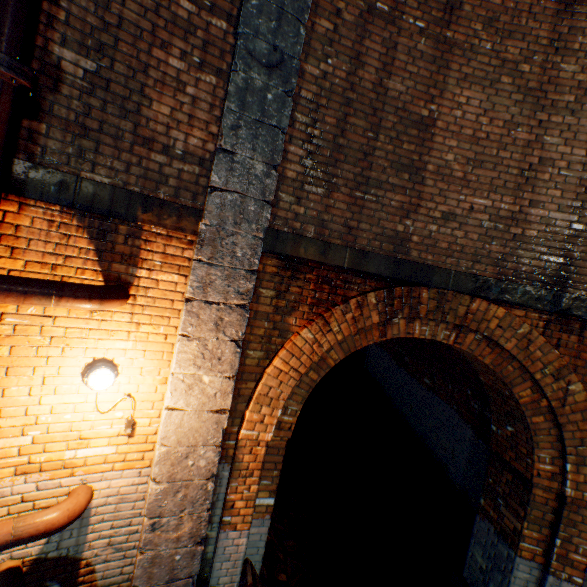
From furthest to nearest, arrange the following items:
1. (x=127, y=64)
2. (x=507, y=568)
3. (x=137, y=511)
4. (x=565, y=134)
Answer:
(x=507, y=568)
(x=565, y=134)
(x=137, y=511)
(x=127, y=64)

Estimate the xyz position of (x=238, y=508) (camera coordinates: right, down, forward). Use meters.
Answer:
(-0.64, 2.51, 3.84)

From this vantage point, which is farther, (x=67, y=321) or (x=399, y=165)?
(x=399, y=165)

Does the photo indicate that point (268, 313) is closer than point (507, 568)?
Yes

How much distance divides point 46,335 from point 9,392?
1.76 feet

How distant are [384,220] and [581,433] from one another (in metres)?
3.51

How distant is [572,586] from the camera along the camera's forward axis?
3.90m

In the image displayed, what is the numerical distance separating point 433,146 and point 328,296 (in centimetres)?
232

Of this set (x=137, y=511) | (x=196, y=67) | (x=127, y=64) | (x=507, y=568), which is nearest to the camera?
(x=127, y=64)

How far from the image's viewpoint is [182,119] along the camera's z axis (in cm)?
315

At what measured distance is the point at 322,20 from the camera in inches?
139

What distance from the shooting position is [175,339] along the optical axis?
3436 millimetres

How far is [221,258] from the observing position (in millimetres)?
3310

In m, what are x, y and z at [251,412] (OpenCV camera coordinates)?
(-0.47, 1.35, 3.70)

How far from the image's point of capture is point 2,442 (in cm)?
286

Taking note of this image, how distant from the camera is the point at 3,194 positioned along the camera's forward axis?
2.57 metres

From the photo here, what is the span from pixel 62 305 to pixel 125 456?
1.78m

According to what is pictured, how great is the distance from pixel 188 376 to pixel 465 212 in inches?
152

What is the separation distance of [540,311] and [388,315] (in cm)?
197

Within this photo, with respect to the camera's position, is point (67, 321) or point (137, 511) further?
point (137, 511)

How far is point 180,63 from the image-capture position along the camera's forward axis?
3.06m

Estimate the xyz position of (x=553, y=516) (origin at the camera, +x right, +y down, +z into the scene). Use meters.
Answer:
(3.33, 2.84, 4.07)

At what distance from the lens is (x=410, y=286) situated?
12.9 feet
